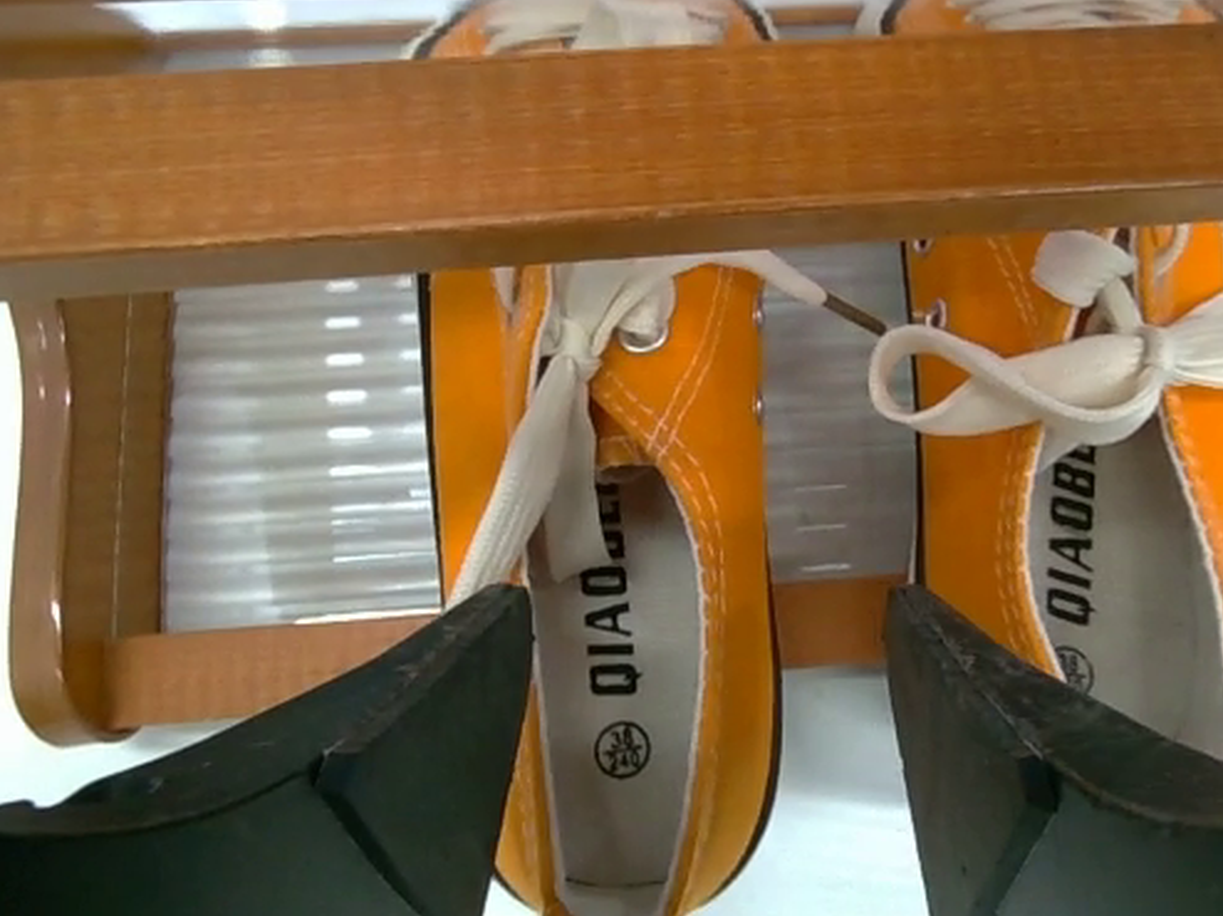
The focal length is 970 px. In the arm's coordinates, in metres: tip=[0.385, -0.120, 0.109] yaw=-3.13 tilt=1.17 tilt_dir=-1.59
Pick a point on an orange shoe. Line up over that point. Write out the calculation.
Orange shoe: pixel (1080, 360)
Going straight down, the gripper lands at: (705, 612)
Error right in the picture ~ 0.064 m
Error up in the picture ~ 0.042 m
Picture right, in the arm's axes = (cos(yaw), sin(yaw)) = (cos(-3.13), sin(-3.13)) = (-1.000, -0.012)
Picture up, in the arm's axes = (-sin(yaw), cos(yaw)) = (0.012, -1.000)
Move = error right * picture right + error up * picture up = 0.064 * (-1.000, -0.012) + 0.042 * (0.012, -1.000) = (-0.063, -0.043) m
New position = tip + move = (0.385, -0.120) + (-0.063, -0.043) = (0.322, -0.163) m
Length of the move = sqrt((-0.063)**2 + (-0.043)**2) = 0.076 m
Lined up before the move (within 0.02 m)? 0.076 >= 0.02, so no
